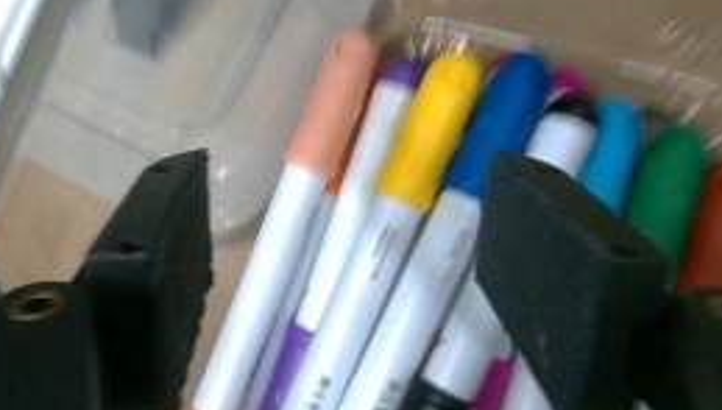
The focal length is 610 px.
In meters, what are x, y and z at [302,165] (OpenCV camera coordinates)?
(-0.018, -0.012, 0.185)

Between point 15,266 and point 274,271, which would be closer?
point 274,271

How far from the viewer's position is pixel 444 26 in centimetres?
21.7

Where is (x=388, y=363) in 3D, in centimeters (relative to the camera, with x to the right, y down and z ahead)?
(0.7, 4.5, 17.7)

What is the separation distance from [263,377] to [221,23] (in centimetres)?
13.2

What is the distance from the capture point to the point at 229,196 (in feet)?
0.712

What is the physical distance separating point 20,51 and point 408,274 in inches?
4.69

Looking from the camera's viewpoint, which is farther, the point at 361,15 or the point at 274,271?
the point at 361,15

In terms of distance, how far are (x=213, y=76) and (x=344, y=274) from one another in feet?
0.308

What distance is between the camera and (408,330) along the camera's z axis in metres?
0.178

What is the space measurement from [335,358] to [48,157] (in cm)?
14.8

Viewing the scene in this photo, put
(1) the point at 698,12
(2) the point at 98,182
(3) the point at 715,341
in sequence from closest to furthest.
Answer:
(3) the point at 715,341 < (1) the point at 698,12 < (2) the point at 98,182

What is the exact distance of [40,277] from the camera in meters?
0.237

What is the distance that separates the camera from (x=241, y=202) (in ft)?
0.706

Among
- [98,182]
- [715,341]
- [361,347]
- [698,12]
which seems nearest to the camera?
[715,341]

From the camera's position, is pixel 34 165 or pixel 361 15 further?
pixel 34 165

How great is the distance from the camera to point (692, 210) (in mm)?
179

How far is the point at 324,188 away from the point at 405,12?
0.077 m

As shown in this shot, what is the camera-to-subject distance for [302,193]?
7.31 inches

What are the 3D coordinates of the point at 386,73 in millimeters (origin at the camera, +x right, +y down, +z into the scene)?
(7, -41, 192)

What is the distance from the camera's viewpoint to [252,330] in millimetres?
187

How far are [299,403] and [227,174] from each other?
8.4cm

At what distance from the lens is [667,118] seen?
20.0cm
